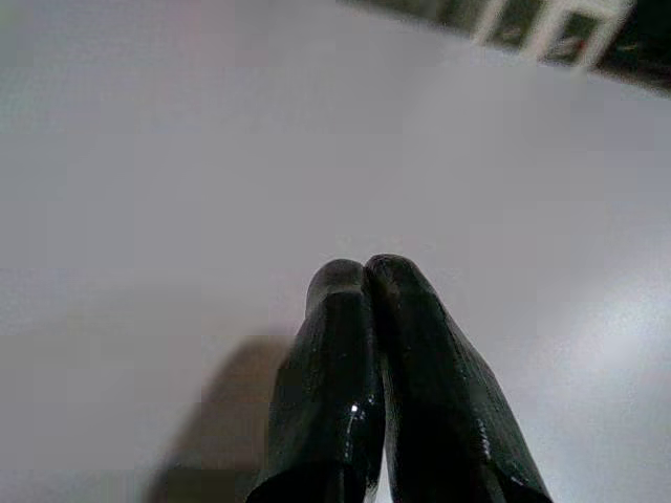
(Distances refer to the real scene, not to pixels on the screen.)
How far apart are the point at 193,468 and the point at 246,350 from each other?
2.9cm

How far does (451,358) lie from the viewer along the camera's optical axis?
6.3 cm

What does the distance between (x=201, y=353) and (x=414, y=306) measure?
58mm

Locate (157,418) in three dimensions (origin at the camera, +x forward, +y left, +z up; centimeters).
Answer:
(9.1, 3.8, -3.7)

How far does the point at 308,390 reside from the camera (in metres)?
0.060

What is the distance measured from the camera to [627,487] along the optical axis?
4.07 inches

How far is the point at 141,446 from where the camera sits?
8.6 cm

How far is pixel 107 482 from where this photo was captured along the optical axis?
0.264ft

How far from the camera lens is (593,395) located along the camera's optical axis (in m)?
0.126

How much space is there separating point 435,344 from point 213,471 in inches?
2.12

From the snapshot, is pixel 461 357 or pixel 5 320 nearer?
pixel 461 357

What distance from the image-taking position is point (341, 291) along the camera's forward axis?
77mm

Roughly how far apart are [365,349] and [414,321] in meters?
0.010

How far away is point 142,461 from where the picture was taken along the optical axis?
8.4 cm

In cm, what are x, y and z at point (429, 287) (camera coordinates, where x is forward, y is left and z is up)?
(8.2, -1.8, -0.8)

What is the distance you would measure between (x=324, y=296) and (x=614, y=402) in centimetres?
10.5

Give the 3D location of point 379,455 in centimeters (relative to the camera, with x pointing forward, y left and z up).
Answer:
(6.2, -0.7, -3.1)

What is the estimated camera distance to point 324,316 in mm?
71
